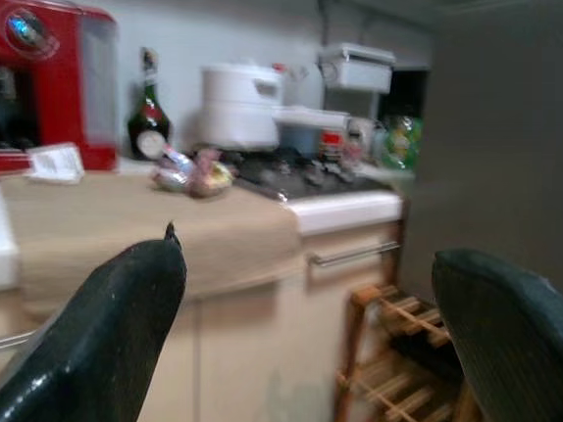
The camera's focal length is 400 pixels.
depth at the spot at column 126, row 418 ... 7.1 centimetres
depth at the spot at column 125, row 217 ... 46.8 centimetres
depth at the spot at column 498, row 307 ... 7.4 centimetres
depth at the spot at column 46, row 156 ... 64.0 centimetres
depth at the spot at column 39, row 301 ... 36.2 centimetres
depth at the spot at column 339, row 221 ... 62.8 centimetres
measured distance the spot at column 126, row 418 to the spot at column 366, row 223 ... 63.1 centimetres
